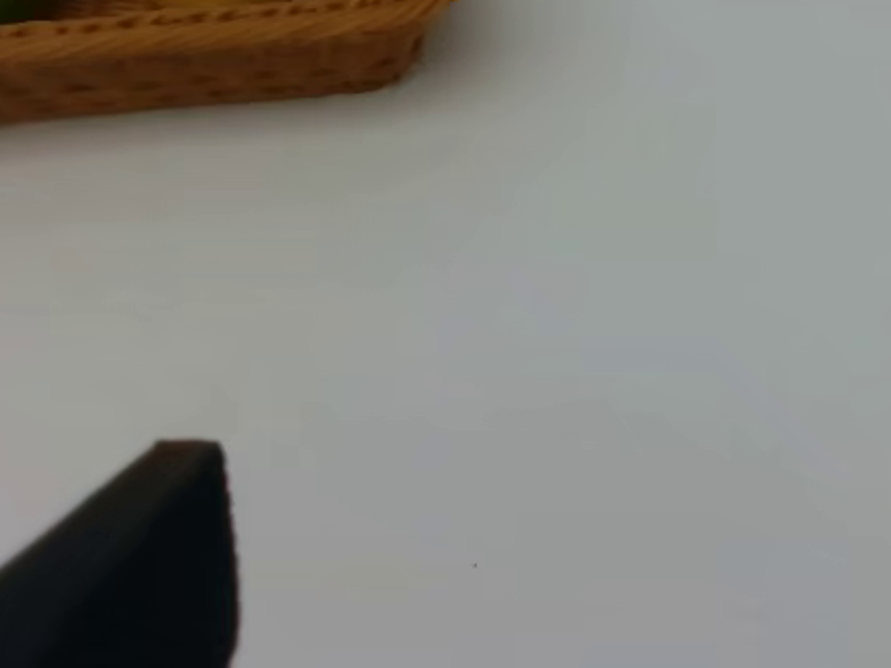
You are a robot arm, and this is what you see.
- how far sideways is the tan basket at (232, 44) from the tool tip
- 0.139 m to the left
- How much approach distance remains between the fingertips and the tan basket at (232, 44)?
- approx. 0.370 m
